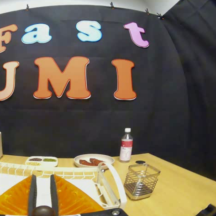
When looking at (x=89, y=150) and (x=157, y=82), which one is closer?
(x=89, y=150)

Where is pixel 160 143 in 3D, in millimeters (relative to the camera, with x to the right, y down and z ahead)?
(393, 264, 990)

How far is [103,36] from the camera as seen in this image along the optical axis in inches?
38.88

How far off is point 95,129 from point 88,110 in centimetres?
14.0

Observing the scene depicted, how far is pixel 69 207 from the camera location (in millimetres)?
75

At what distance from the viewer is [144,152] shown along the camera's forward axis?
37.65 inches

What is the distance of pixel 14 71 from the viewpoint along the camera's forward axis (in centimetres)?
80.4

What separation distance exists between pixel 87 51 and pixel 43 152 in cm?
79.9

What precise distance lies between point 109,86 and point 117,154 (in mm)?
477

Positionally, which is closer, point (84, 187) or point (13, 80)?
point (84, 187)

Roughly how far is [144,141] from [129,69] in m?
0.543

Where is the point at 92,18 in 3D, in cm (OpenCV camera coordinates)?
(-2.6, -80.5, 99.6)

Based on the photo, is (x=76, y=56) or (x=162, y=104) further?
(x=162, y=104)

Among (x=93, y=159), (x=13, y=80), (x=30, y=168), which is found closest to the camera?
(x=30, y=168)

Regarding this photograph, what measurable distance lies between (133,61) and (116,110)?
0.408 meters

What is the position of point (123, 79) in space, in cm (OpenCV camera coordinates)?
(11.5, -20.6, 97.4)

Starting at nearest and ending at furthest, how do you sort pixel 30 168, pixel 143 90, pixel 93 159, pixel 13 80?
1. pixel 30 168
2. pixel 93 159
3. pixel 13 80
4. pixel 143 90

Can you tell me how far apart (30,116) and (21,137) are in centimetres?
16.4

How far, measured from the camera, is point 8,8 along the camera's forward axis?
2.815 feet

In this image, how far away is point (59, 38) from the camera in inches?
35.75

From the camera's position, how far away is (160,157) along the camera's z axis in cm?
98.0

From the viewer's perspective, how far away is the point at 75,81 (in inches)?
35.17

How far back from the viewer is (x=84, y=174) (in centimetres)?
50.6
